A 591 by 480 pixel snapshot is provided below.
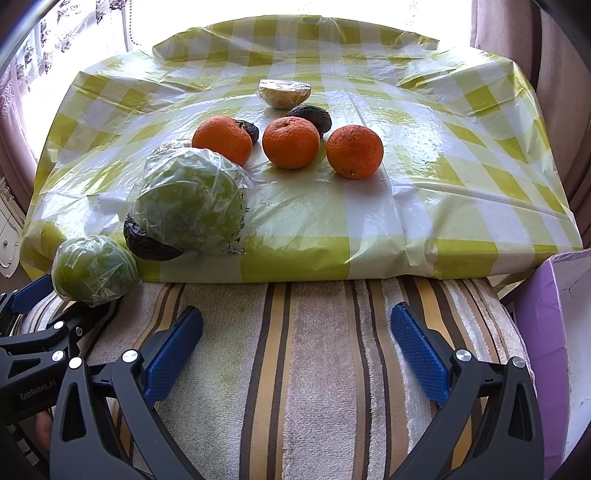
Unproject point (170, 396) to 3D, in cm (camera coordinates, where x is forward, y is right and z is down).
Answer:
(7.1, -5.5, 6.5)

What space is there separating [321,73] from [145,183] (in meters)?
0.477

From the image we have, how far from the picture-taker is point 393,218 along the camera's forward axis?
0.417 ft

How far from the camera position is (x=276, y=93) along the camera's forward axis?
0.211m

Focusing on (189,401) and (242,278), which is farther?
(242,278)

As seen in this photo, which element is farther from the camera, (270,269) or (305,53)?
(305,53)

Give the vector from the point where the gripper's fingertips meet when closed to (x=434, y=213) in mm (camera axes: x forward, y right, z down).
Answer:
(1, 90, -57)

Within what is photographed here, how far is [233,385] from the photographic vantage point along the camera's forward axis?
78 millimetres

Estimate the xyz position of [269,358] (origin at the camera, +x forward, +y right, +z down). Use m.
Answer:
(0.088, -0.012, 0.049)

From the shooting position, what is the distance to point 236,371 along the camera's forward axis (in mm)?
83

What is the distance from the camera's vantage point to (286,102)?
8.81 inches

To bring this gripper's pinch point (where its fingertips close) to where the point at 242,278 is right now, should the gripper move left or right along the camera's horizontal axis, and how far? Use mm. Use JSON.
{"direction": "left", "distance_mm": 31}

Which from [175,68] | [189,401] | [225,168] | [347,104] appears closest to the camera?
[189,401]

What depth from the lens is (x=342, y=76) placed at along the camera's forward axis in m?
0.382

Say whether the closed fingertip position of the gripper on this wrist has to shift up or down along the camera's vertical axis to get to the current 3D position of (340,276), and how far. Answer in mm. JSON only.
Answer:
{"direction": "up", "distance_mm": 20}

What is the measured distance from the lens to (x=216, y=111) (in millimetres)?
260

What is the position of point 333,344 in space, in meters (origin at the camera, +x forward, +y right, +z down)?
(0.093, 0.016, 0.044)

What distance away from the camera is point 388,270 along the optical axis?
0.117 metres

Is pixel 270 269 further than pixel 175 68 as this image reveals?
No

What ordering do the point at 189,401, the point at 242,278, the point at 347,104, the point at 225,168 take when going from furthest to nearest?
the point at 347,104 → the point at 242,278 → the point at 225,168 → the point at 189,401

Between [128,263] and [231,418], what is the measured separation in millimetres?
100

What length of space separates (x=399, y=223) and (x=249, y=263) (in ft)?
0.290

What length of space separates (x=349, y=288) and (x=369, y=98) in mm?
307

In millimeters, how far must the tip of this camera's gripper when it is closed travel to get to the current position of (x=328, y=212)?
59

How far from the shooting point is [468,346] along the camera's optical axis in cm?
8.4

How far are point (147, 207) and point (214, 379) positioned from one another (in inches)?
3.13

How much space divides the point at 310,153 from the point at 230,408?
15.3 centimetres
